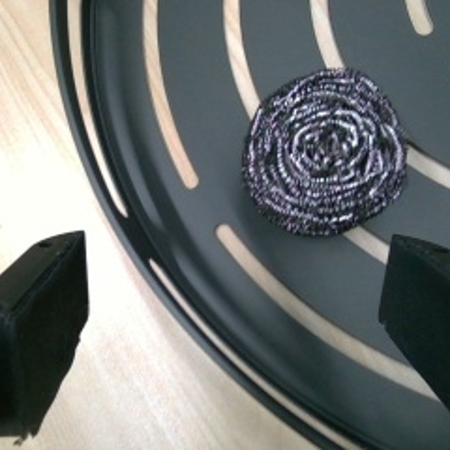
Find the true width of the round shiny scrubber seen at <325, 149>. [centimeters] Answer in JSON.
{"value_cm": 5.8}
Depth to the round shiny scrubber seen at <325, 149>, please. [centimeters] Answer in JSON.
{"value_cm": 14.1}
